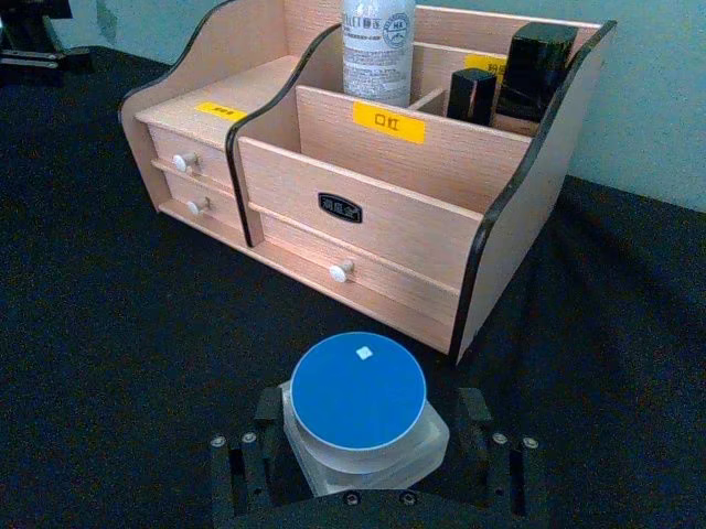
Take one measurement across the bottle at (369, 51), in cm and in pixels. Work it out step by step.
Real size ≈ 4.2 cm
Edge pixels: (343, 50), (411, 53)
Apparent size = √((411 - 343)² + (53 - 50)²) = 68 px
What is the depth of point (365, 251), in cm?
25.2
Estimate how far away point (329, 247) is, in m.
0.275
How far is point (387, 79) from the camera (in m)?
0.267
